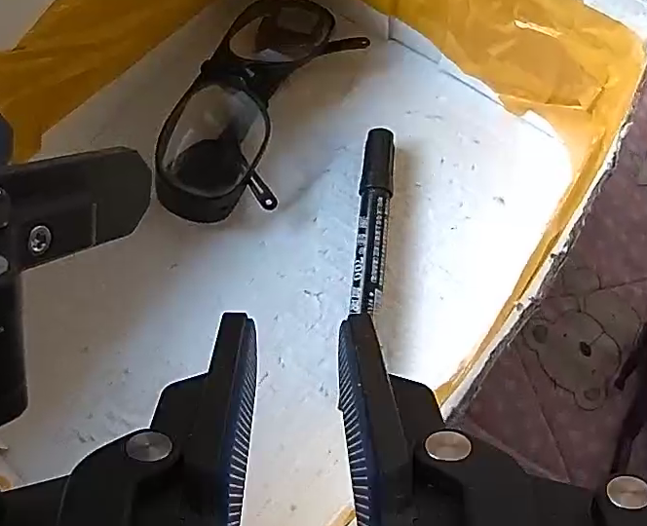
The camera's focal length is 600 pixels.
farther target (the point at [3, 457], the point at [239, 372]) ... the point at [3, 457]
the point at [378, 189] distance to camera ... 27.3 cm
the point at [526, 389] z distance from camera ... 25.2 cm
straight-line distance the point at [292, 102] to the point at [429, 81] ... 7.5 cm
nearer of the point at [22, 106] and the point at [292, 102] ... the point at [22, 106]
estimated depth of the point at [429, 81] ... 31.1 cm
